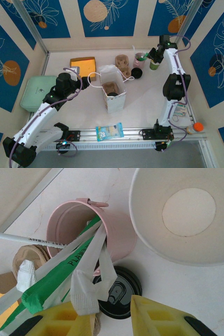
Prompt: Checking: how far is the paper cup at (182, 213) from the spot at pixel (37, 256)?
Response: 26 cm.

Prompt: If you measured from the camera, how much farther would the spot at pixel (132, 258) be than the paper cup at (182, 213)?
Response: 8 cm.

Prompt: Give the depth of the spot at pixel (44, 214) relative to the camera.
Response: 34 cm.

